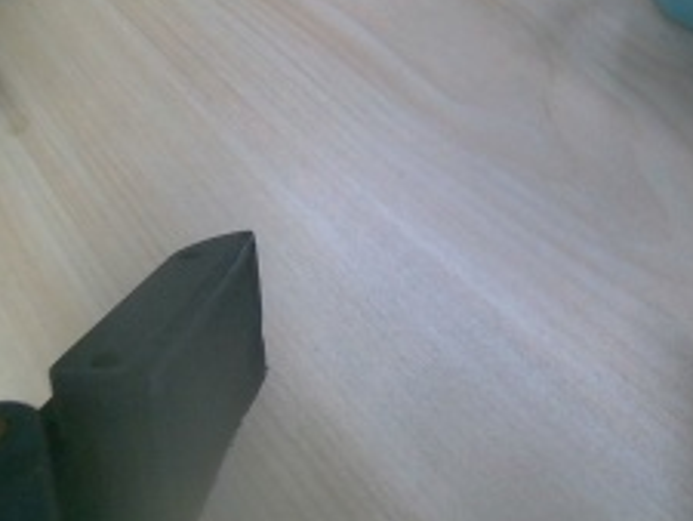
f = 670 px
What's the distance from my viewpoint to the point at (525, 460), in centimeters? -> Approximately 11.3 centimeters.
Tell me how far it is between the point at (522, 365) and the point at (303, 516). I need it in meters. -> About 0.046 meters.
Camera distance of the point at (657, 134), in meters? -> Close to 0.136 meters.
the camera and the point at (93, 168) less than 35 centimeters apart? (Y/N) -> Y.
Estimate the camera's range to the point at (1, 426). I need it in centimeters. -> The depth is 6.7 centimeters.
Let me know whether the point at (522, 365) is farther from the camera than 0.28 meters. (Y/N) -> N.
